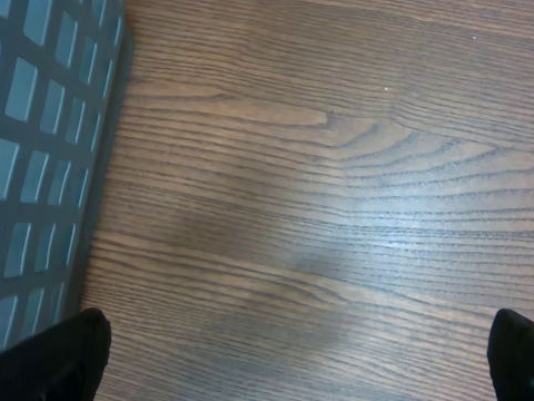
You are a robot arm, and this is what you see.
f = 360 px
lateral and vertical TCP move to the grey lattice basket at pixel (x=33, y=55) (cm; positive means right and up) = -11.8, +6.0
forward distance from the jaw tips along the approach axis to the grey lattice basket at pixel (x=33, y=55) (cm) = 10.4
